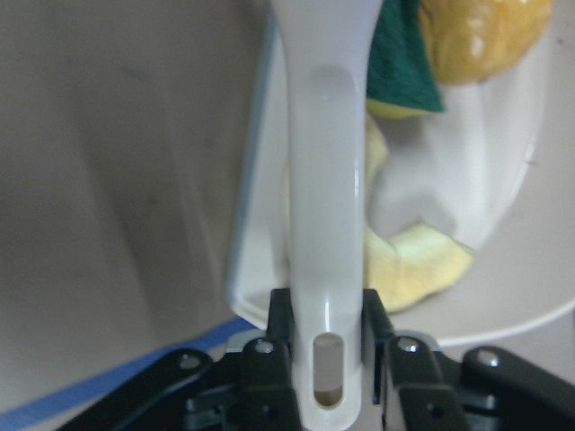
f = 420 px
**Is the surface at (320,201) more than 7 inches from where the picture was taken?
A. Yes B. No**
B.

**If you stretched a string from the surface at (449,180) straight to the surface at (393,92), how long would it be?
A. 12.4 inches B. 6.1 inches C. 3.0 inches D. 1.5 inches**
C.

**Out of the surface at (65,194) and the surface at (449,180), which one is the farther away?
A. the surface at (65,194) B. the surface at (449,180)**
B.

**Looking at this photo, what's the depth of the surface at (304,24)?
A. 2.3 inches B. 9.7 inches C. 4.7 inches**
C.

